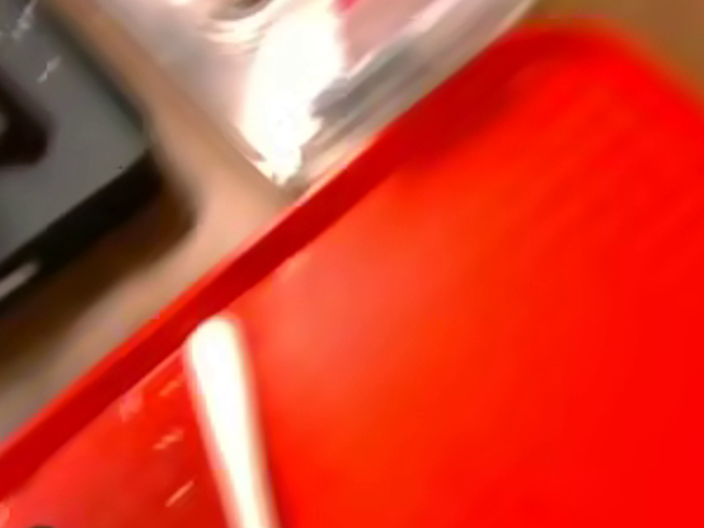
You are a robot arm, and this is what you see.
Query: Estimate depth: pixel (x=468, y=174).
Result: ~37.2 cm
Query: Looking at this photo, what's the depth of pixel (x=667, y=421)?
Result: ~31.8 cm
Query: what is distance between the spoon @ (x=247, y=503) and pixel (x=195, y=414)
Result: ~4.7 cm
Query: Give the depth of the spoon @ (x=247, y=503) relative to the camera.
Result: ~32.7 cm
